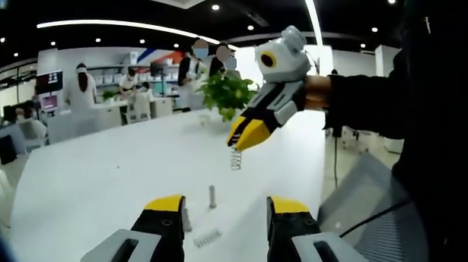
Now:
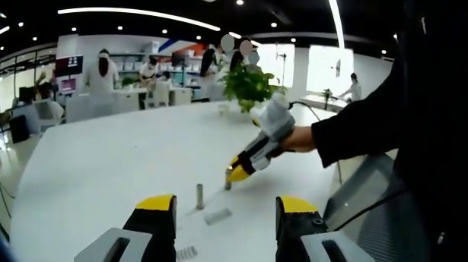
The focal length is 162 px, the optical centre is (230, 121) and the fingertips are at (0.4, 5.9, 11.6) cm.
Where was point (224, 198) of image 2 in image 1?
[211, 218]
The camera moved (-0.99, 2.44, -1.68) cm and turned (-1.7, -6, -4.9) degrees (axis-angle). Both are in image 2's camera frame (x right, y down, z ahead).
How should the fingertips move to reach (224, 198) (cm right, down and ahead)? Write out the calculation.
Match in image 1: (211, 218)
Lens distortion: too large to triangulate
Depth by eye ≈ 32.0 cm
Right of the camera ≈ -1.3 cm
Down from the camera ≈ 16.5 cm
From the fingertips = (right, down, depth) - fingertips = (-1.3, 16.5, 32.0) - (0.4, 5.9, 11.6) = (-1.7, 10.6, 20.4) cm
Between the fingers? no
